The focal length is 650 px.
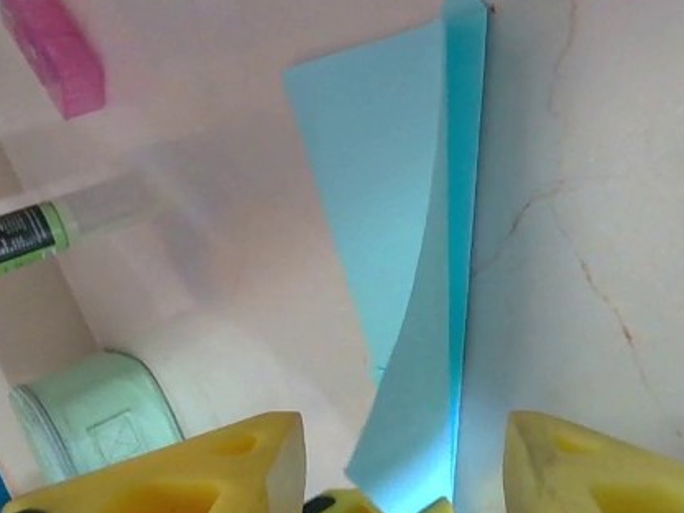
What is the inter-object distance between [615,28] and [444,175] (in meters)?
0.058

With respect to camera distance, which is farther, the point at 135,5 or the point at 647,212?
the point at 135,5

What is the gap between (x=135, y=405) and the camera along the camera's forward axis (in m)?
0.527

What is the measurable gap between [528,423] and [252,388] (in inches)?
11.00

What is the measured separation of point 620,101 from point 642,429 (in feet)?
0.243

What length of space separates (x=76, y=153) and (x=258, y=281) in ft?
0.819

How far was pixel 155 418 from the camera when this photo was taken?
52.8 centimetres

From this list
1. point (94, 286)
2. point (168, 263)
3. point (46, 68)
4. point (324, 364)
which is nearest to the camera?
point (324, 364)

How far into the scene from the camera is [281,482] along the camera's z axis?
0.271 ft

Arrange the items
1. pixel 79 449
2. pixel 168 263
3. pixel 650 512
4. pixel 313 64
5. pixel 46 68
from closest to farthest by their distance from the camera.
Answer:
pixel 650 512 → pixel 313 64 → pixel 46 68 → pixel 168 263 → pixel 79 449

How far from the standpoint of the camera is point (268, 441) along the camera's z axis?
0.083 metres

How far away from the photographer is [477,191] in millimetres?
152

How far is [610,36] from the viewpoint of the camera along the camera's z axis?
0.109m

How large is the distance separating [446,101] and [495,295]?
0.050 m

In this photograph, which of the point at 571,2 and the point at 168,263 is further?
the point at 168,263

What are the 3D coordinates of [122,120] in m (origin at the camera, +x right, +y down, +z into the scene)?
(-0.118, -0.074, 0.354)

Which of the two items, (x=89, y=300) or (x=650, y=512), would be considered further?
(x=89, y=300)

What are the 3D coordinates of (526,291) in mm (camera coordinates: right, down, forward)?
(44, 8, 152)

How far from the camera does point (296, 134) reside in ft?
0.691

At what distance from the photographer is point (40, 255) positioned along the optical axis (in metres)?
0.615

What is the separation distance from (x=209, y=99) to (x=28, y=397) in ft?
1.280

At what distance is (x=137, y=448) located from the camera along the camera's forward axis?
0.518 m

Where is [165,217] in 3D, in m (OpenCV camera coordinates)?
(-0.095, -0.021, 0.359)
